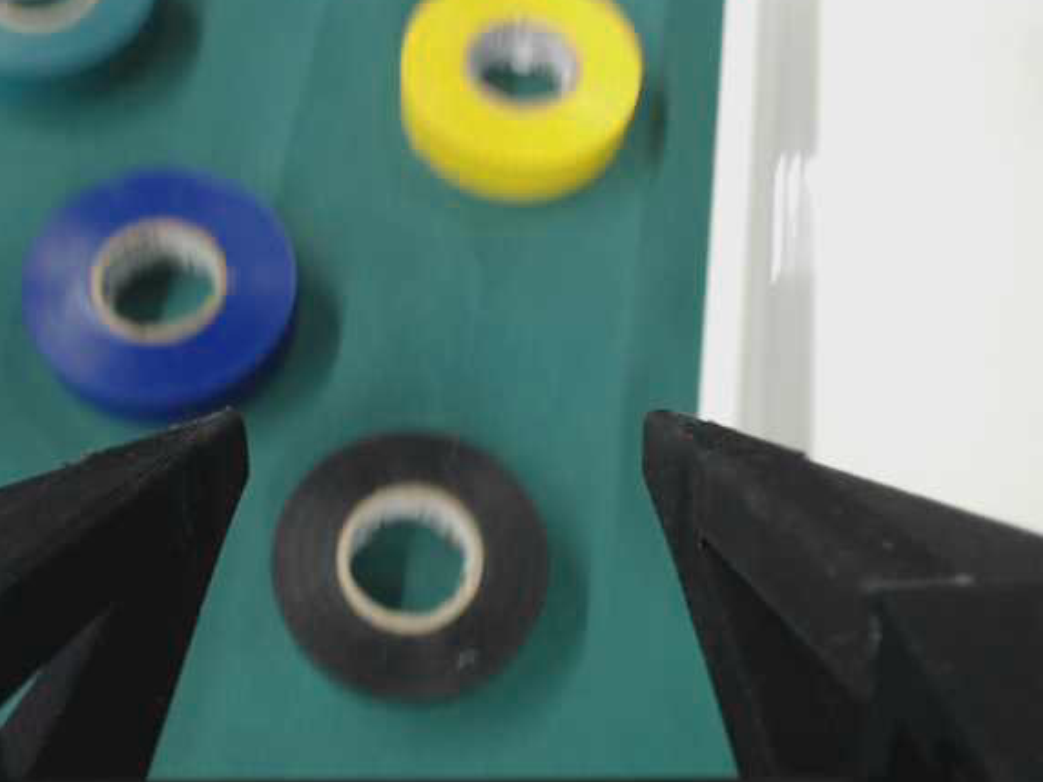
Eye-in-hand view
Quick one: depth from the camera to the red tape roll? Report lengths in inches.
Red tape roll not visible.
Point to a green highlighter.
Not found.
